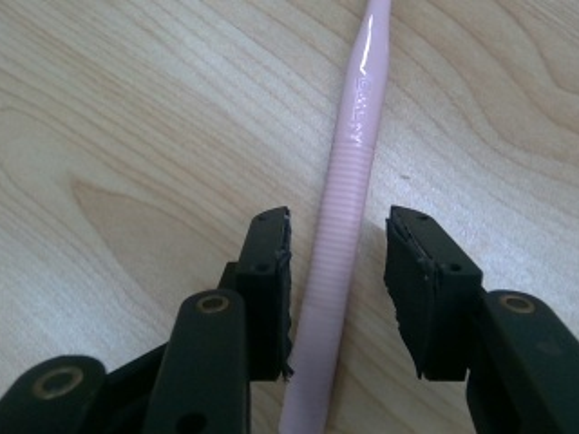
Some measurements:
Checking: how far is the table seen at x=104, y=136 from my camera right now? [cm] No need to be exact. Approximately 14 cm.
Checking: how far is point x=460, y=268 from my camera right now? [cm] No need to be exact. Approximately 7 cm.
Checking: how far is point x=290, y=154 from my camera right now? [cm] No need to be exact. Approximately 13 cm.
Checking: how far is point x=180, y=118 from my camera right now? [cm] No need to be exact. Approximately 13 cm.
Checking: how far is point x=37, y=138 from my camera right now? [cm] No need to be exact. Approximately 14 cm.
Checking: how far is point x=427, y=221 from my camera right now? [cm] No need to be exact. Approximately 9 cm.
